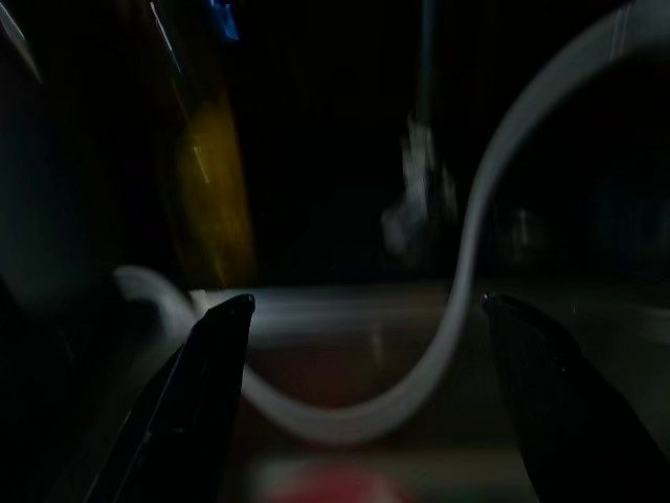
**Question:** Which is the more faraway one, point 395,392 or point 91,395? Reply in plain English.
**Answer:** Point 395,392 sits farther back.

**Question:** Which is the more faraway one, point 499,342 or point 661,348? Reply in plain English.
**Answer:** Point 661,348 sits farther back.

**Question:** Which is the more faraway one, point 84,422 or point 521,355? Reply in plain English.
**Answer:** Point 84,422 sits farther back.

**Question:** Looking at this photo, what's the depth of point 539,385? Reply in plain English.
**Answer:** It's about 80 millimeters away.

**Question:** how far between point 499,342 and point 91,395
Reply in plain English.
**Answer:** About 320 millimeters.

